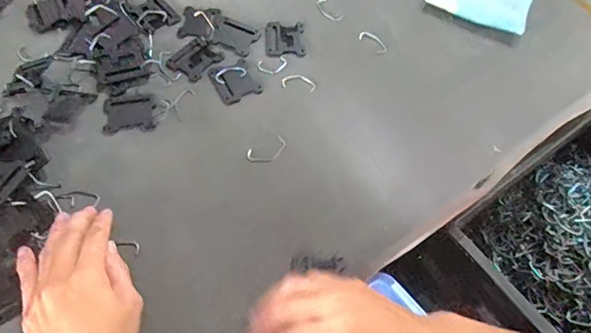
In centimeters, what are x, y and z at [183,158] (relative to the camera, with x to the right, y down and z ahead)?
(-10.5, -0.8, 41.6)

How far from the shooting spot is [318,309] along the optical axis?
30.8cm

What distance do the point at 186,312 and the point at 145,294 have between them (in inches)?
1.42

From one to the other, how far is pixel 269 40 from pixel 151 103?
15.2cm

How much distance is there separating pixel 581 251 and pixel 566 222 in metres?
0.036

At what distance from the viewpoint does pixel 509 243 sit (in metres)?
0.545

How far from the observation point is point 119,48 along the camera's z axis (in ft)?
1.578

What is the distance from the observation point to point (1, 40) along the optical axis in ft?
1.603

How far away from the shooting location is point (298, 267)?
367 millimetres

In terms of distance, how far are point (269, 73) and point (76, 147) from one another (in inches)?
8.18

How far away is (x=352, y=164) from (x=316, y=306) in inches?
6.75

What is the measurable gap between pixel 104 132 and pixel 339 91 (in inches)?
9.60

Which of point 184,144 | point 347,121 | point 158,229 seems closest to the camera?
point 158,229

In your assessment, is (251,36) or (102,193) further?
(251,36)

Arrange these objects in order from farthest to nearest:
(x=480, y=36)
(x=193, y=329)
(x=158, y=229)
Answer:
(x=480, y=36)
(x=158, y=229)
(x=193, y=329)

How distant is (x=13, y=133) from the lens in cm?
40.9

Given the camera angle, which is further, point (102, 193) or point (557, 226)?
point (557, 226)

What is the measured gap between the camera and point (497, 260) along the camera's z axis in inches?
21.50

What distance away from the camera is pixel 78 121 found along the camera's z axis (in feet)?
1.433

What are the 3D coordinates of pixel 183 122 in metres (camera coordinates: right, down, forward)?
(-0.112, -0.044, 0.440)

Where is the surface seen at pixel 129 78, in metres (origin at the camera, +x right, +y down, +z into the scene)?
(-0.175, -0.093, 0.465)

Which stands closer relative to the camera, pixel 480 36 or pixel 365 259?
pixel 365 259

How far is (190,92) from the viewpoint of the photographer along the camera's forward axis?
18.12 inches
